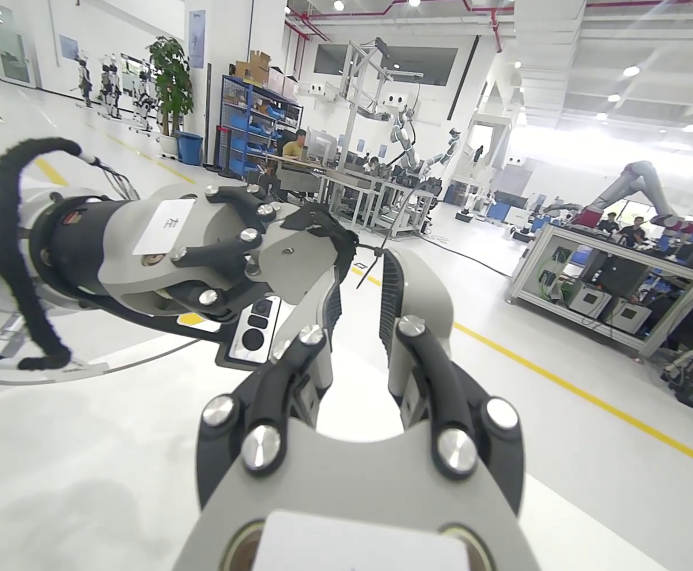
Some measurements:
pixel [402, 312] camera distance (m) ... 0.09
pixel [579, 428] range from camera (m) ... 1.42
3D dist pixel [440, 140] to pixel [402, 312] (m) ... 6.69
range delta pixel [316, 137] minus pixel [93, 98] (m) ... -1.25
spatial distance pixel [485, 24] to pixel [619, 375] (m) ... 6.11
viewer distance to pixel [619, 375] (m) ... 1.98
